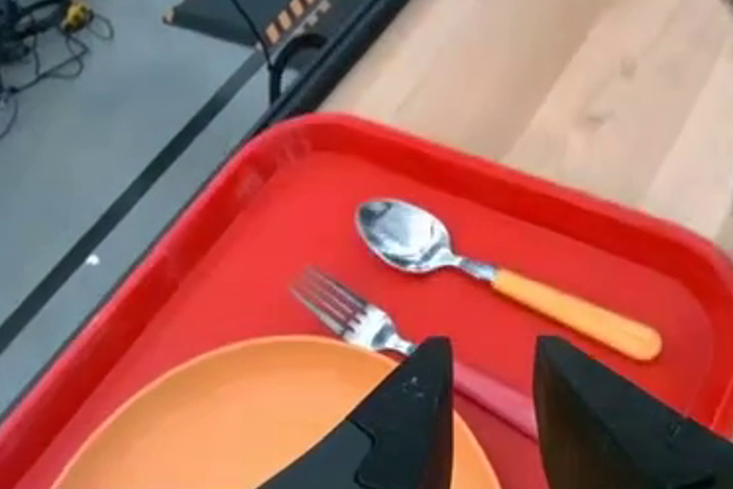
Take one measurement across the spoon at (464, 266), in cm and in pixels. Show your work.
True span ≈ 19.6 cm
Edge pixels: (358, 213), (650, 359)
Span in the image = √((650 - 358)² + (359 - 213)²) = 326 px
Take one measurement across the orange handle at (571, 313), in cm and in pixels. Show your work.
True span ≈ 9.9 cm
Edge pixels: (493, 282), (658, 349)
Span in the image = √((658 - 493)² + (349 - 282)²) = 178 px
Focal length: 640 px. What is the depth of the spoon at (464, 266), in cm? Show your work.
Distance from the camera = focal length · true span / span in the image = 640 · 19.6 / 326 = 38.5 cm
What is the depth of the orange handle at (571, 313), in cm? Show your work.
Distance from the camera = focal length · true span / span in the image = 640 · 9.9 / 178 = 35.6 cm
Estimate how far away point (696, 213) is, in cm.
38.3
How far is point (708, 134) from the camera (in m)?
0.409
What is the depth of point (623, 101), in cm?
43.9
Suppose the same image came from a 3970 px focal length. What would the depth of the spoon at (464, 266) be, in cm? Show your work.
Distance from the camera = focal length · true span / span in the image = 3970 · 19.6 / 326 = 238.7 cm
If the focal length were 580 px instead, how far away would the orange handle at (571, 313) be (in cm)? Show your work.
Distance from the camera = focal length · true span / span in the image = 580 · 9.9 / 178 = 32.3 cm
